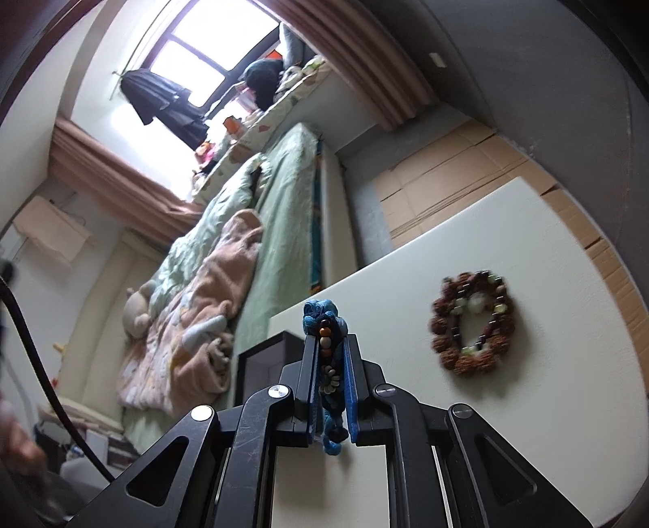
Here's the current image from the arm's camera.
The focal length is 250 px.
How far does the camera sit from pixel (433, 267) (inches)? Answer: About 10.1 in.
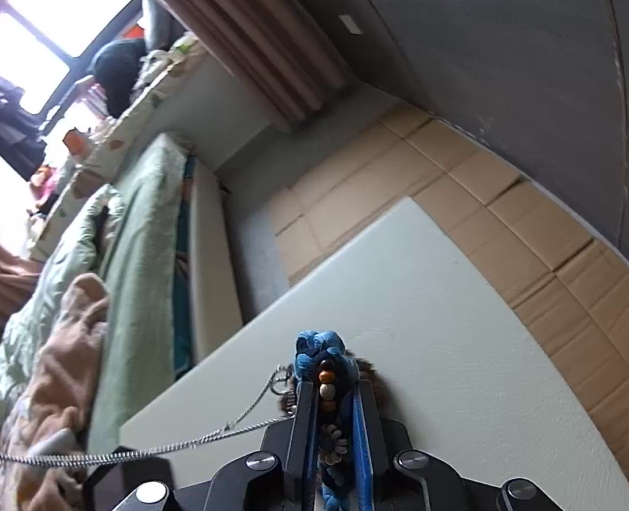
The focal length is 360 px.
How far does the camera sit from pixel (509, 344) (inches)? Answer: About 6.8 in.
